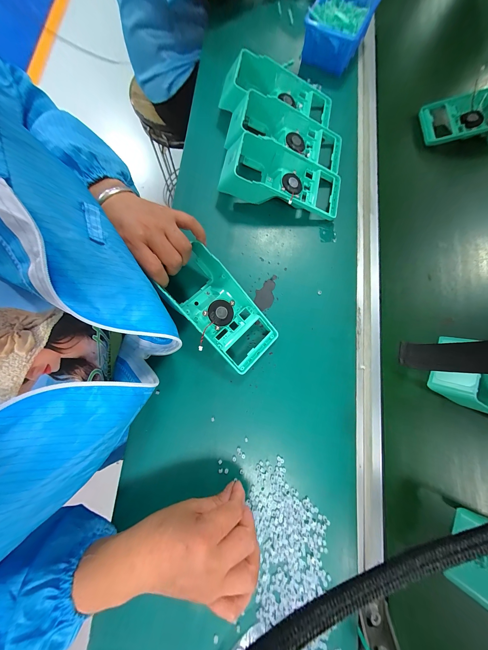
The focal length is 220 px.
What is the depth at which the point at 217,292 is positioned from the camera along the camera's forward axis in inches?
11.98

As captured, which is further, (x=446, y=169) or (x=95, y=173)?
(x=446, y=169)

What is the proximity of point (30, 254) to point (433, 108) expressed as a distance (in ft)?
2.112

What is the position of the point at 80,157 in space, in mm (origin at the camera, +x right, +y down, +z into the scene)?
(-185, -190, 249)

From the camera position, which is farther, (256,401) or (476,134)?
(476,134)

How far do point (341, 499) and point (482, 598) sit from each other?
0.153 meters

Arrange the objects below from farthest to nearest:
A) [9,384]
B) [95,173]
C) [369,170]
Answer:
[369,170] > [95,173] > [9,384]

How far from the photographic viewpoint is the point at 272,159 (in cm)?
34.8

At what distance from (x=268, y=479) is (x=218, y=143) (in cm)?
55.2

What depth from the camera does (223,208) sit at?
35.0cm

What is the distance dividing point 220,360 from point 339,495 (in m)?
0.226

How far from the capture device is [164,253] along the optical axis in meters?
0.244

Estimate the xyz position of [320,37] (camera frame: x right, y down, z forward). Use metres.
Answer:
(0.136, -0.509, 0.387)

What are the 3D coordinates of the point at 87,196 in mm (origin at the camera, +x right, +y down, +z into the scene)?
(-152, -125, 212)

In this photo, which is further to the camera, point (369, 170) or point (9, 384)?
point (369, 170)

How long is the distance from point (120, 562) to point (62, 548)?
0.221 feet

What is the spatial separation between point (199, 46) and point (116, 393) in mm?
747

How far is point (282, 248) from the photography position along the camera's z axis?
1.122 ft

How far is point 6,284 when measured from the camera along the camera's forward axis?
17.4cm

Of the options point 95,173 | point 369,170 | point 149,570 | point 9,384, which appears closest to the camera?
point 9,384

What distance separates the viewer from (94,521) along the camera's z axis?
0.826 feet

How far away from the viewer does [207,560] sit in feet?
0.649

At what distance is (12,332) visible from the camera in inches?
6.93
